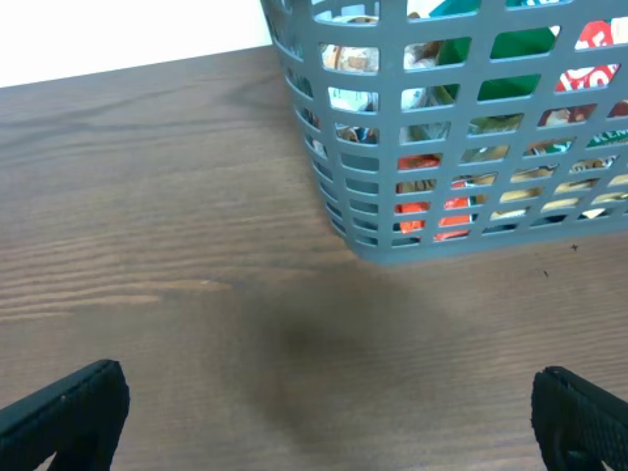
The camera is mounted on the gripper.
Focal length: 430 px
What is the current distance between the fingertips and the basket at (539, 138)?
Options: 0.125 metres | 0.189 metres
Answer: 0.189 metres
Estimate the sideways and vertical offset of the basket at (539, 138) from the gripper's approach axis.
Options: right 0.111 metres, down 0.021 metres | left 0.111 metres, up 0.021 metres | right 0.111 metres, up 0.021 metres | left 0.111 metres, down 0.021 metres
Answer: right 0.111 metres, up 0.021 metres
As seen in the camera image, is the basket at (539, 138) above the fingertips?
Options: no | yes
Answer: yes
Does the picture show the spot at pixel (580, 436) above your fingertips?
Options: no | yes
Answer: no
